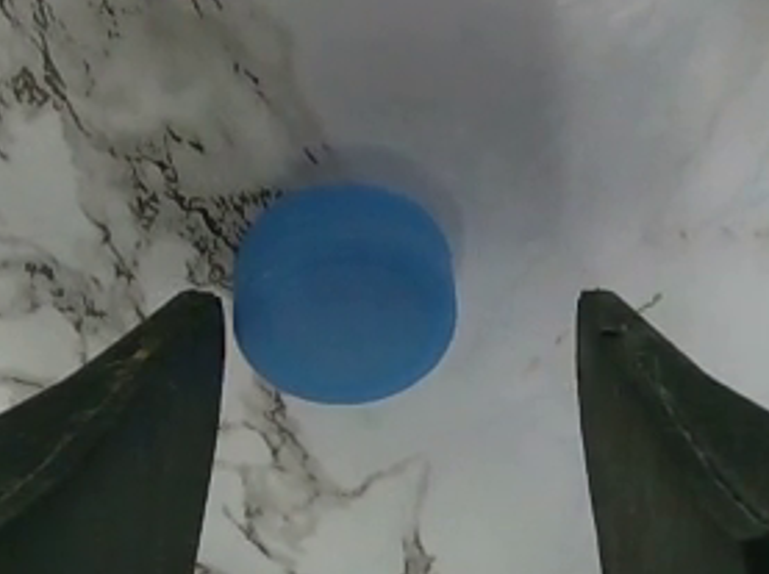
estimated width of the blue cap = 3.1 cm
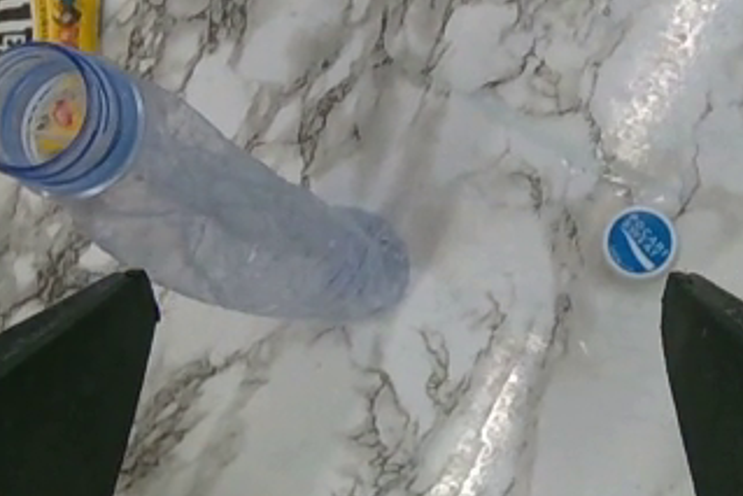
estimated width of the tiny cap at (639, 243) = 2.7 cm
